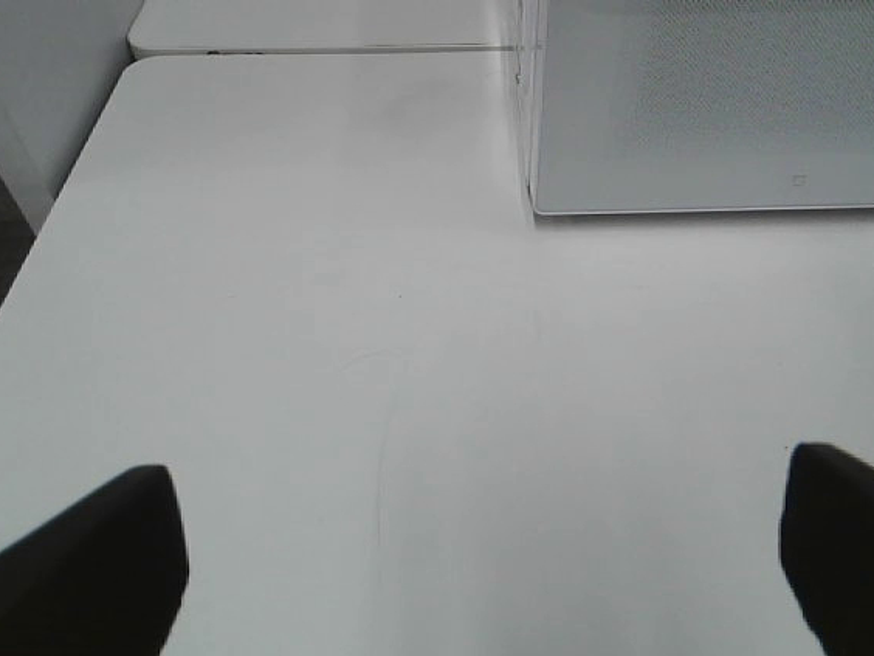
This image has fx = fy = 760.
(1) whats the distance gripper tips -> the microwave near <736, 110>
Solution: 43.1cm
